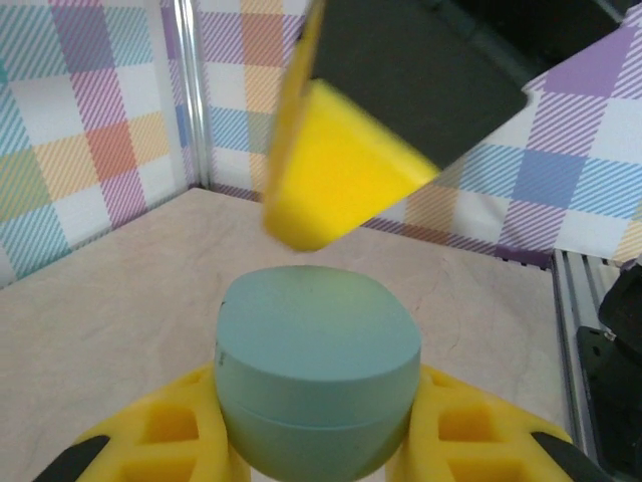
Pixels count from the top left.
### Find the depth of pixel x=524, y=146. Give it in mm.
628 mm

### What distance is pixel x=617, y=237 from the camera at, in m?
0.631 m

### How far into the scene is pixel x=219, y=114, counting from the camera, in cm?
84.2 cm

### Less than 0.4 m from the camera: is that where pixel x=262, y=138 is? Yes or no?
no

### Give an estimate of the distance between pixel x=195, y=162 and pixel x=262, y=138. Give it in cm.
17.5 cm

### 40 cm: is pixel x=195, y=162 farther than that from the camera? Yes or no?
yes

